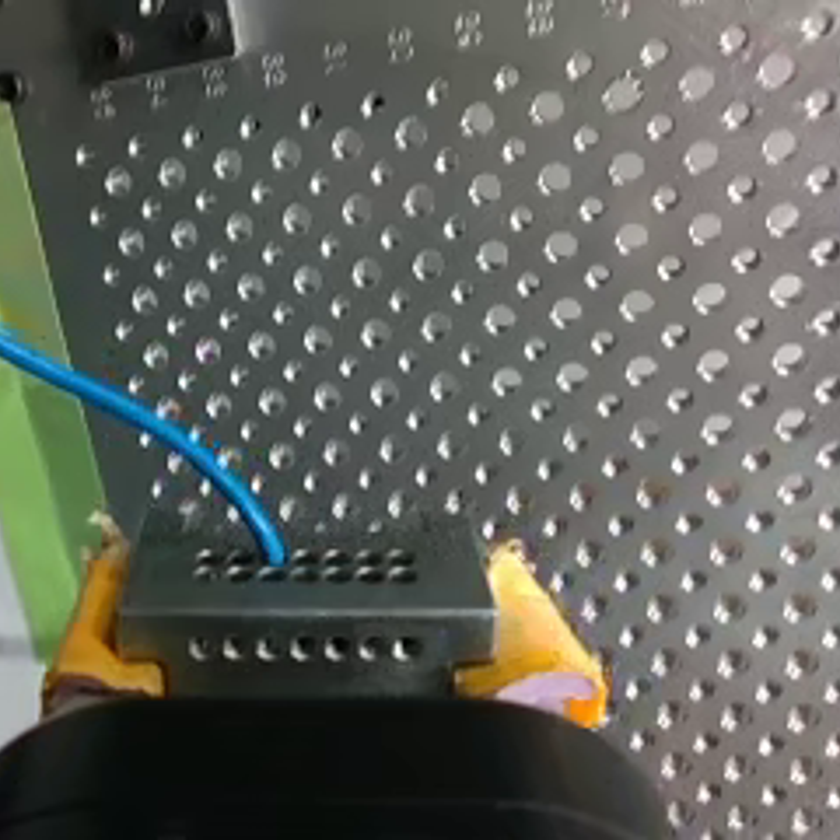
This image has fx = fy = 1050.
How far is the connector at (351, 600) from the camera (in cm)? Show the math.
True span ≈ 4.0 cm
Endpoints: (124, 600), (491, 600)
Apparent span = 491 - 124 = 367 px
Depth = focal length × true span / apparent span = 1050 × 4.0 / 367 = 11.4 cm
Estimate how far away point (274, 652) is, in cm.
11.4
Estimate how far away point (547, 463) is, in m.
0.34
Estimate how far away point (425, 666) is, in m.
0.11
